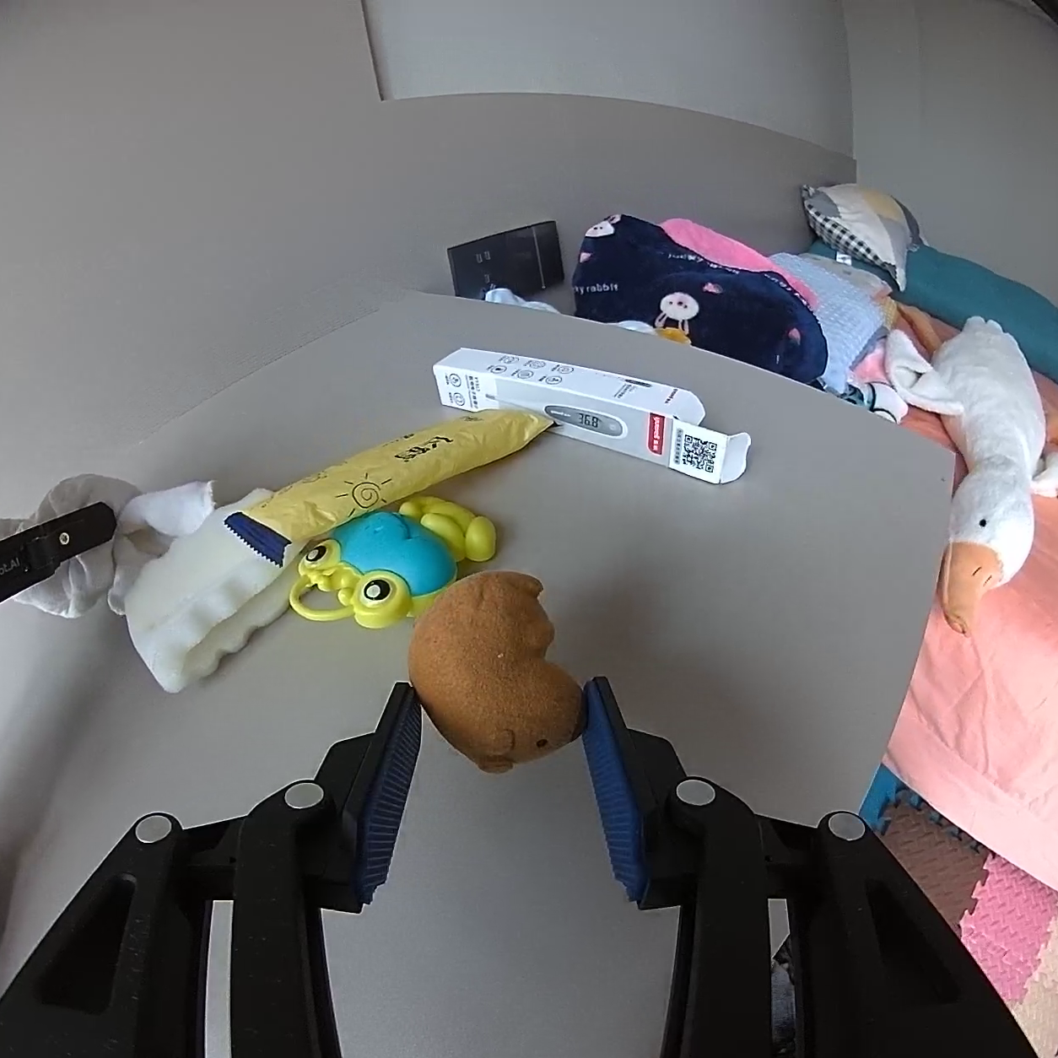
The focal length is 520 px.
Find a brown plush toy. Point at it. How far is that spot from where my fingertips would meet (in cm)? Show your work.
Where the fingertips would meet: pixel (505, 711), depth ≈ 12.9 cm
Brown plush toy: pixel (499, 702), depth ≈ 10.2 cm
Ahead = object depth - fingertip depth = 10.2 - 12.9 = -2.7 cm
Right of the fingertips ≈ -0.2 cm
Down from the fingertips ≈ -1.0 cm
Total distance = sqrt(ahead^2 + right^2 + down^2) = sqrt((-2.7)^2 + (-0.2)^2 + (-1.0)^2) = 2.9 cm
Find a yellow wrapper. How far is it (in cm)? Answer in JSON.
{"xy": [405, 466], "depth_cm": 19.2}
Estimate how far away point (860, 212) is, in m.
1.017
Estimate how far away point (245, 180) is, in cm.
29.7
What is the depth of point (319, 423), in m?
0.305
